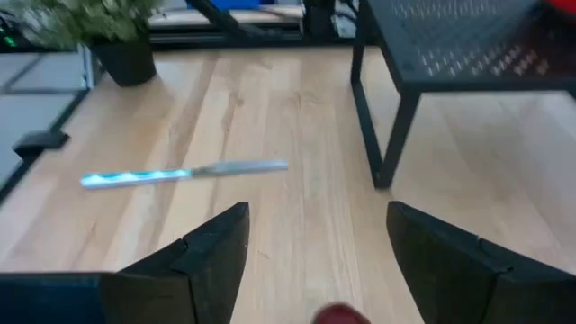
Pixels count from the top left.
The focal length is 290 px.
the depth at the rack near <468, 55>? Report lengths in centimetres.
22.9 cm
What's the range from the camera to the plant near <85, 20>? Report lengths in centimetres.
32.5 cm
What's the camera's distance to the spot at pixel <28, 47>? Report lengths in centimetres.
52.4 cm
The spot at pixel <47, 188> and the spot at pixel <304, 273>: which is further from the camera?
The spot at pixel <47, 188>
